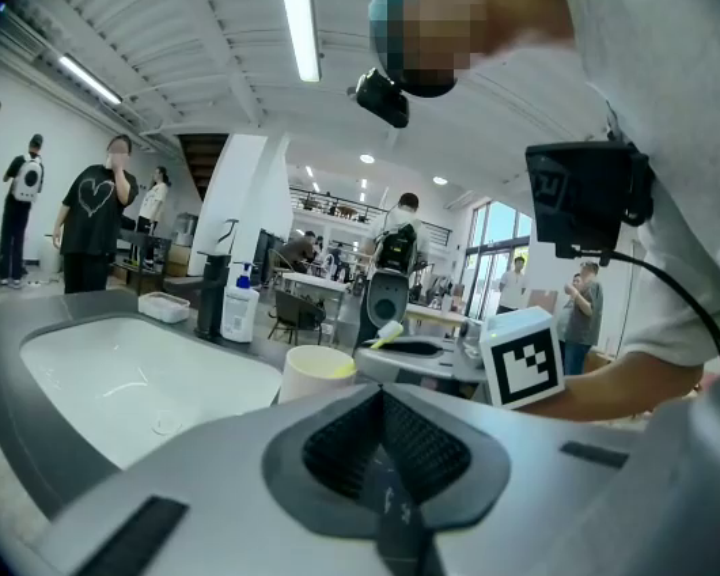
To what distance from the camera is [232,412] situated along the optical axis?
237 mm

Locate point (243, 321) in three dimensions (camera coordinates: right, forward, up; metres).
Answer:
(-0.243, 0.400, -0.069)

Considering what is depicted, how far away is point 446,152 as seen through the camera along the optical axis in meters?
2.110

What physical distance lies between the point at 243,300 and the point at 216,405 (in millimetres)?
212

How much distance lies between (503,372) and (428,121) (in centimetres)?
262.0

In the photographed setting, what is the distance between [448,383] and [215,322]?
468 millimetres

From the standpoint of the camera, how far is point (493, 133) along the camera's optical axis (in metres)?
1.637

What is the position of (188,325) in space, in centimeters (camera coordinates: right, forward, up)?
(-40.4, 40.6, -8.7)

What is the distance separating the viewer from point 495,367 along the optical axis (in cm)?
12.4

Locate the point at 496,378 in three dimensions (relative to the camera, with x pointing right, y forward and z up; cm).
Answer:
(9.8, 12.3, -6.7)

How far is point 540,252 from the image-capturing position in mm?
2709

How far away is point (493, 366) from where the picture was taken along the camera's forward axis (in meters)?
0.124

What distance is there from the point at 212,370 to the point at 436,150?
2.822 m

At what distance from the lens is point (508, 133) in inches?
60.37

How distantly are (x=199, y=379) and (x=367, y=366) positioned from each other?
0.293m

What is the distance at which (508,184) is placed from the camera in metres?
2.254

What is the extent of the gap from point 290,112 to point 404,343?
2.773 metres

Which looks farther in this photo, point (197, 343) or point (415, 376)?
point (197, 343)

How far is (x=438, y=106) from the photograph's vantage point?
60.37 inches
